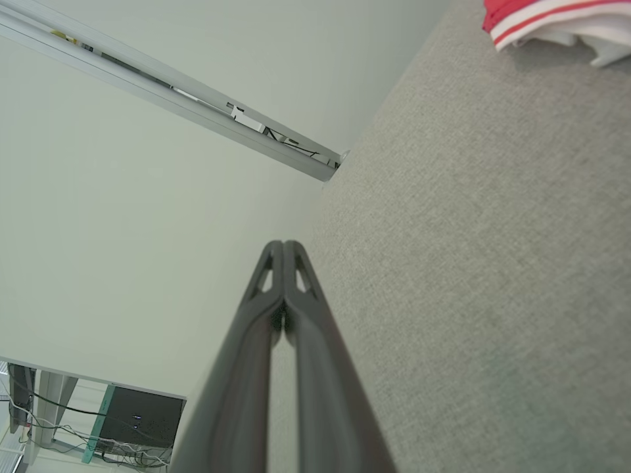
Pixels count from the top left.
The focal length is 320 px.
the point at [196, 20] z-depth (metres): 0.521
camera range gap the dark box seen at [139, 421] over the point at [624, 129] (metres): 1.357
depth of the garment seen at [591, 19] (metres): 0.135
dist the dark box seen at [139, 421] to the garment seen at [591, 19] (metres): 1.947
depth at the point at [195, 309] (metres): 0.885
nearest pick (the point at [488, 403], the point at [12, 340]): point at [488, 403]
